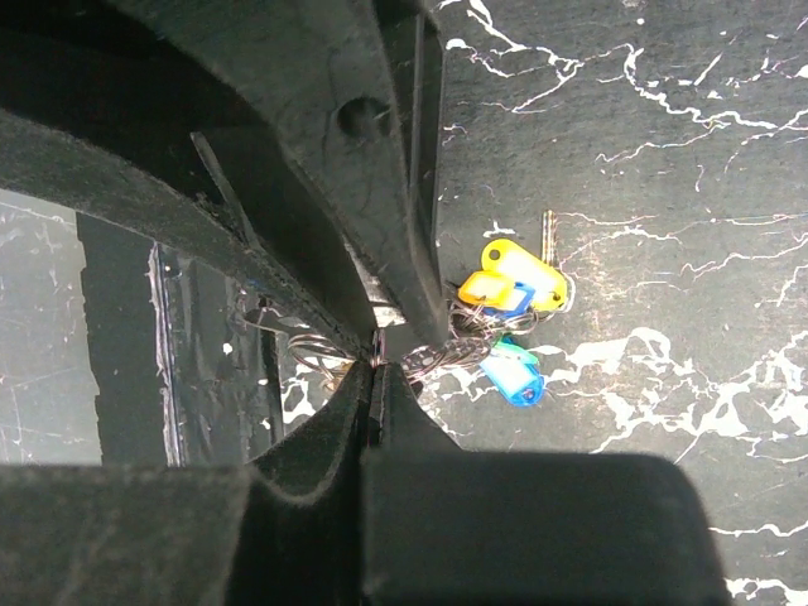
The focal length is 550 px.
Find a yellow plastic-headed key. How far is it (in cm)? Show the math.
Position in the image: (508, 259)
Opposite edges: (484, 248), (565, 302)
Size in the image = sqrt((565 - 484)^2 + (302 - 248)^2) = 97 px
Actual size: about 5.1 cm
Depth = focal length * actual size / size in the image = 550 * 5.1 / 97 = 28.9 cm
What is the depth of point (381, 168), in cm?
9.2
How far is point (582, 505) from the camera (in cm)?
3.2
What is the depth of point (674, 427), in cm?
28.3
